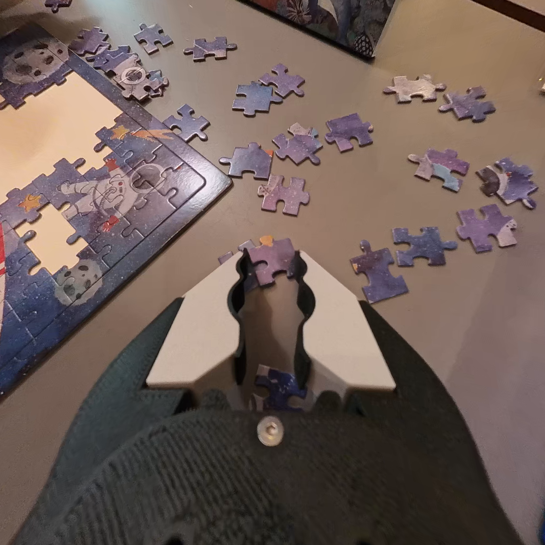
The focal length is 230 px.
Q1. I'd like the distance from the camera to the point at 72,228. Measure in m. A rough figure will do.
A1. It's 0.17 metres away.

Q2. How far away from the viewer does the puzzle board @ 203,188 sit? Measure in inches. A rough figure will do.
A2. About 7 inches from the camera.

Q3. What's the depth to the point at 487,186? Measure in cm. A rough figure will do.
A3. The depth is 16 centimetres.

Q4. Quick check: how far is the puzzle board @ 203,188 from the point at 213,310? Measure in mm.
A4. Best guess: 121 millimetres.

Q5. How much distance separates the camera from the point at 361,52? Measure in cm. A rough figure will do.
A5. I'd estimate 20 centimetres.

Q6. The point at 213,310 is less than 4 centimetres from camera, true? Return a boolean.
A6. False

